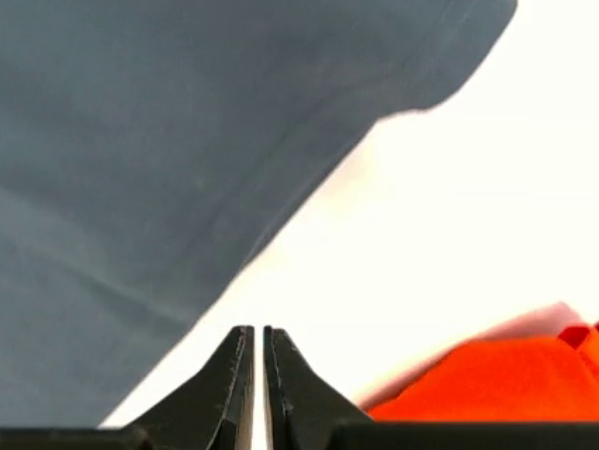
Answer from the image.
closer one (the spot at pixel x=89, y=359, the spot at pixel x=100, y=193):
The spot at pixel x=100, y=193.
the spot at pixel x=596, y=137 distance to camera:
27 cm.
the spot at pixel x=429, y=352 distance from viewpoint:
32 cm.
farthest of the spot at pixel x=224, y=228 and the spot at pixel x=363, y=16:
The spot at pixel x=224, y=228.
the spot at pixel x=459, y=197 distance from lens:
26 cm.
true distance the spot at pixel x=224, y=228 to the spot at pixel x=429, y=352:
16 cm.
point-to-point distance the spot at pixel x=100, y=193–the spot at pixel x=459, y=197:
16 cm.
